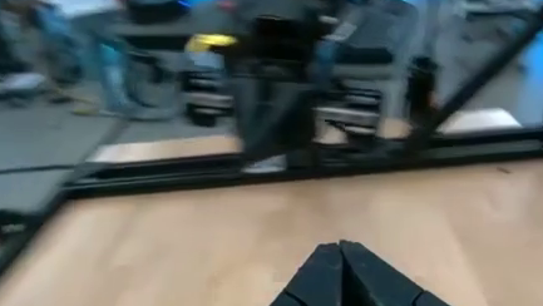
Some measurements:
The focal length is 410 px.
the point at (171, 42) distance from viewpoint:
40.0 inches
the point at (26, 128) distance from viewpoint:
136.9 inches
the point at (508, 11) distance from viewpoint:
126.0 inches
the point at (513, 139) distance from viewpoint:
22.6 inches
the point at (260, 75) distance from viewpoint:
13.1 inches
the point at (353, 168) distance from viewpoint:
22.7 inches
depth reading for the point at (26, 19):
162.5 inches
